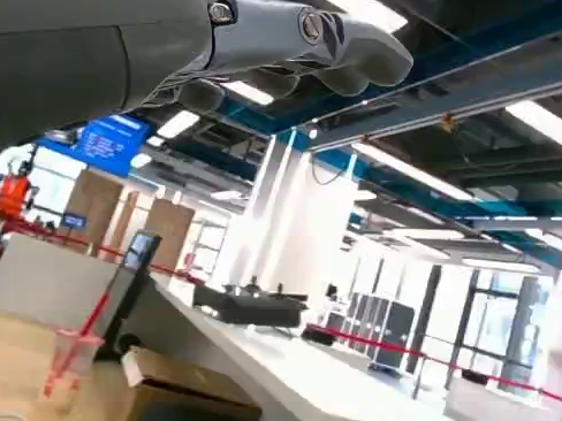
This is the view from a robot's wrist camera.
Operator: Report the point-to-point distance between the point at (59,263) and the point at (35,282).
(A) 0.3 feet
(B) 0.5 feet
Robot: (A) 0.3 feet
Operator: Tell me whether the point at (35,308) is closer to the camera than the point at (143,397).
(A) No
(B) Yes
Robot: (A) No
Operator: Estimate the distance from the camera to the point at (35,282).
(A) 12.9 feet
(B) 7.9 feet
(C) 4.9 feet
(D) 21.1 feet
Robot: (C) 4.9 feet
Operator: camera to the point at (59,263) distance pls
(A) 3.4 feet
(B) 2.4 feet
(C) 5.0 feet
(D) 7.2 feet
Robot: (C) 5.0 feet
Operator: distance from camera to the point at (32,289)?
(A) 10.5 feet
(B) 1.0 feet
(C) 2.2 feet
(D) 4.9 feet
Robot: (D) 4.9 feet
